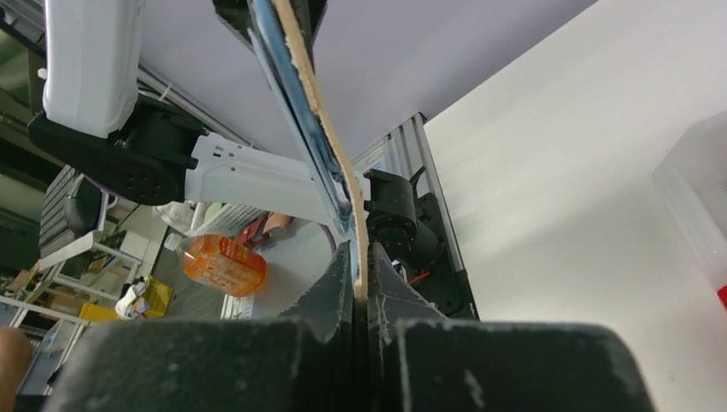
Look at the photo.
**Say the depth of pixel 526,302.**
~16.3 inches

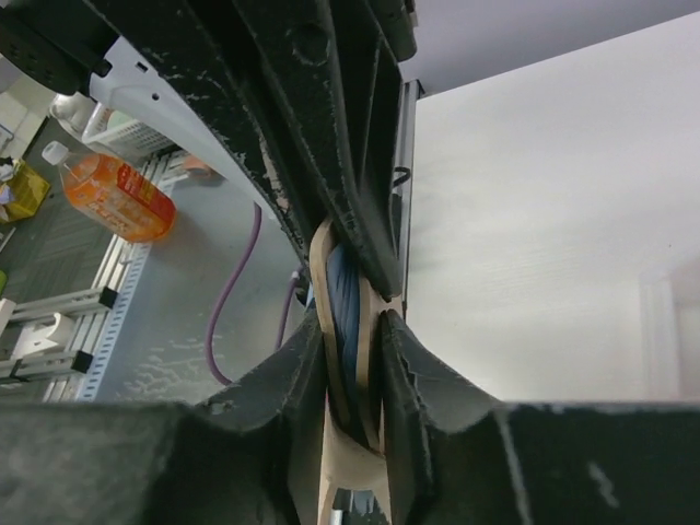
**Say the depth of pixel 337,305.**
~4.9 inches

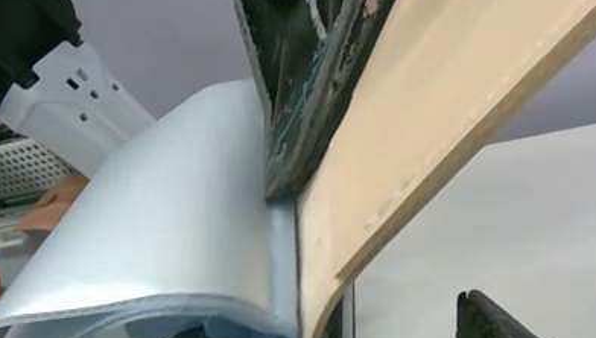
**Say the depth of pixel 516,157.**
~28.1 inches

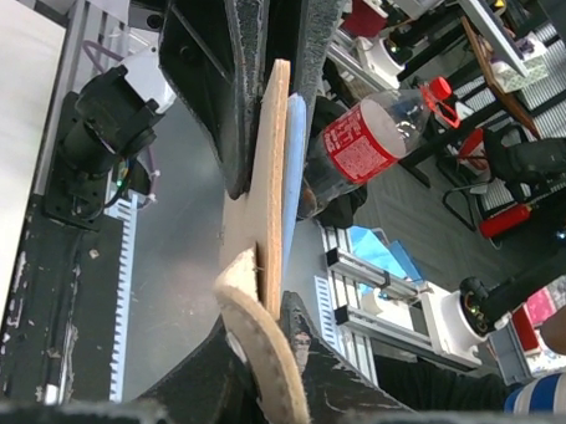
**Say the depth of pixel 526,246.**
~171.9 inches

